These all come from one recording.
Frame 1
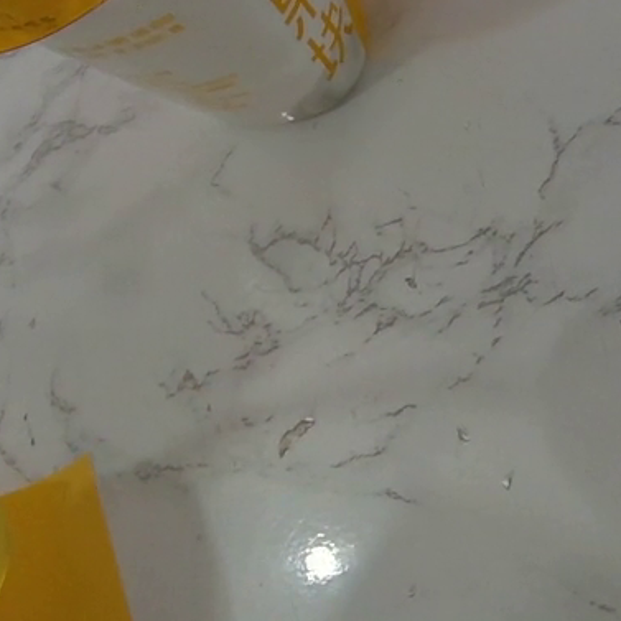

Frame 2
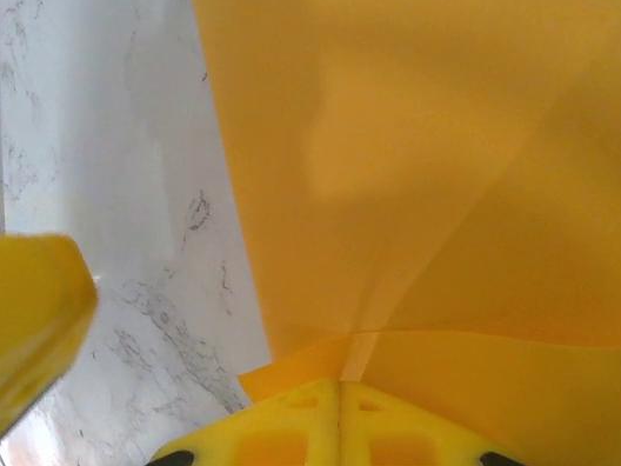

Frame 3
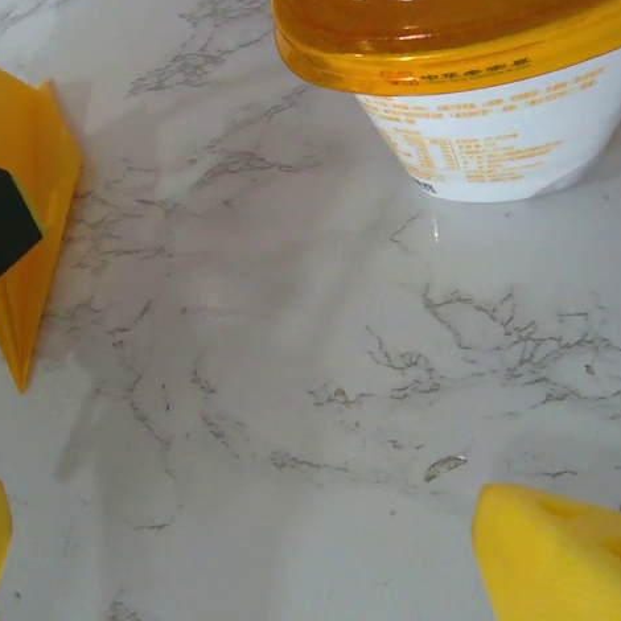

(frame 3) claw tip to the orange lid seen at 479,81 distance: 98 mm
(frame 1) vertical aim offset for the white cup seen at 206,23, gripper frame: Up: 63 mm
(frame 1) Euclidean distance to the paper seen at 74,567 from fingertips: 166 mm
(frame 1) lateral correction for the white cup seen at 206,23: Left
